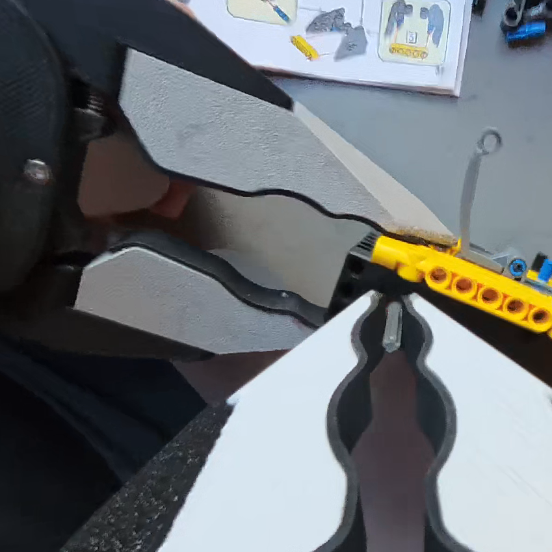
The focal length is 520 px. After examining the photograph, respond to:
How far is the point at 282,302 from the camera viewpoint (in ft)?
0.55

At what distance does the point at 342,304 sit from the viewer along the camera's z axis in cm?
16.3

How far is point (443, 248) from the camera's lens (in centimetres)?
16.5

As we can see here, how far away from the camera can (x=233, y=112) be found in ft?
0.49

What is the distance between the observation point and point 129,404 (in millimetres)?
401

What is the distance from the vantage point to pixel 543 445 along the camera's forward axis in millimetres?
75

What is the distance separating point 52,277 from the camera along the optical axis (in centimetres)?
16.6

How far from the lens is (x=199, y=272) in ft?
0.53

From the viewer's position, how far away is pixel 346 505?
0.07 metres
